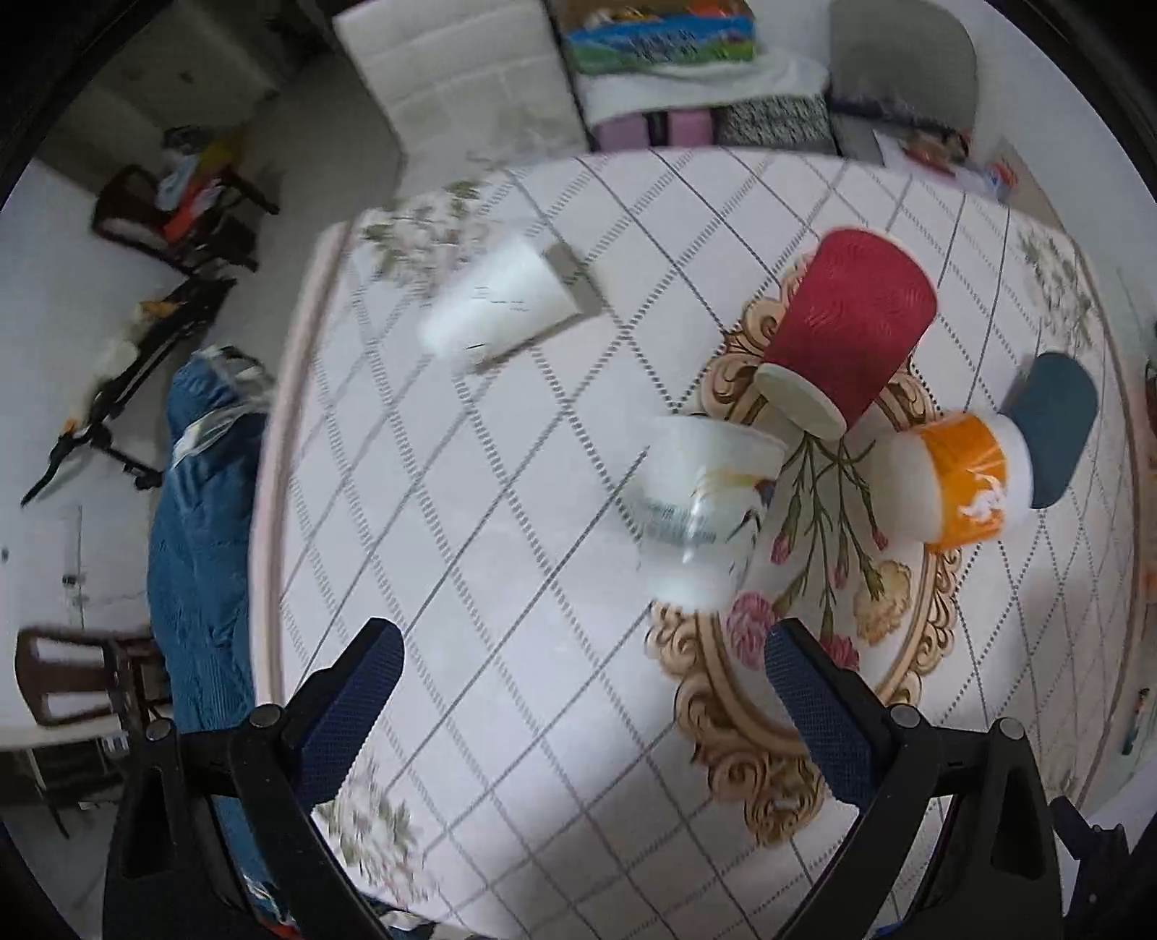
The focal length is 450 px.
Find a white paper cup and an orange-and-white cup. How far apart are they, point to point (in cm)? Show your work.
White paper cup: at (709, 474), depth ≈ 20.1 cm
Orange-and-white cup: at (954, 481), depth ≈ 16.2 cm
Offset in the image plane ≈ 12.3 cm
Depth offset = 20.1 - 16.2 = 3.9 cm
Straight-line distance = √(offset in the image plane² + depth offset²) = √(12.3² + 3.9²) = 12.9 cm
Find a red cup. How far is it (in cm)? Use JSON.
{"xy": [861, 308], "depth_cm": 19.0}
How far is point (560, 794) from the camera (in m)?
0.252
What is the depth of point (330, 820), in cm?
28.1
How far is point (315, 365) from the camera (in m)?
0.326
